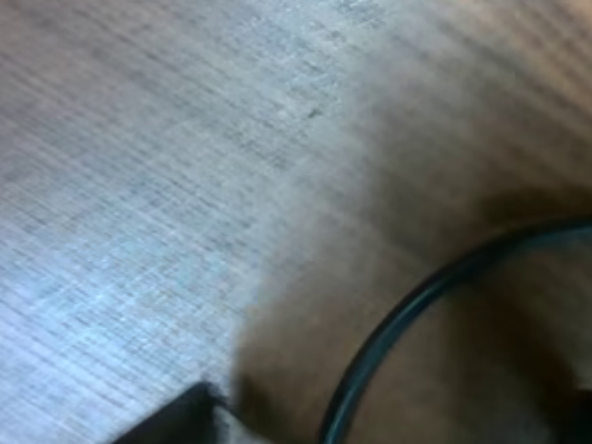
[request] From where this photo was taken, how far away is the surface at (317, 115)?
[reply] 3.8 inches.
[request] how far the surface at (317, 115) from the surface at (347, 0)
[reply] 0.7 inches.
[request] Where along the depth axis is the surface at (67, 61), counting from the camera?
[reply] 4.1 inches.
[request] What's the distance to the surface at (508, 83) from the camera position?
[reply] 3.4 inches.
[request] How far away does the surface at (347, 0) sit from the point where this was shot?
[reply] 3.6 inches.
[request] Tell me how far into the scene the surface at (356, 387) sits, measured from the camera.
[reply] 4.0 inches.
